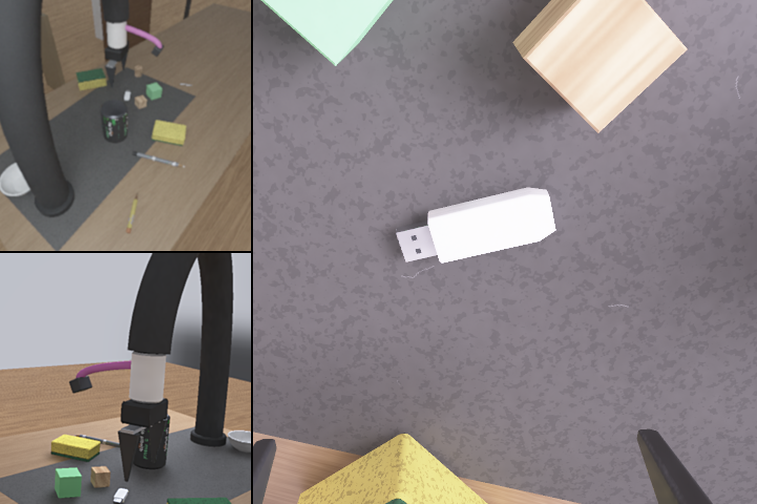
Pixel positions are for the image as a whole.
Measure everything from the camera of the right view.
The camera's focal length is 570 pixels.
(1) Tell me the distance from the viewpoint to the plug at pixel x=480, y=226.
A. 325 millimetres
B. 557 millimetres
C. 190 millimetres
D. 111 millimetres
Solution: C
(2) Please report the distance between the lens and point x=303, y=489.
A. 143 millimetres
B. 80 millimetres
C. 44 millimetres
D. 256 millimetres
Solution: D
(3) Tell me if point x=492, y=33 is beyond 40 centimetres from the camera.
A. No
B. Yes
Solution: A
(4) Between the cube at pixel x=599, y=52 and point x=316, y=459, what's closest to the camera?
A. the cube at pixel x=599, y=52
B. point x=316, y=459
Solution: A
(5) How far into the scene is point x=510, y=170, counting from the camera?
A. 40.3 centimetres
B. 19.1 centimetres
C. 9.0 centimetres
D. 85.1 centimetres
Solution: B
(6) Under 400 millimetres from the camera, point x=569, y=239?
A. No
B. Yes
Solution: B
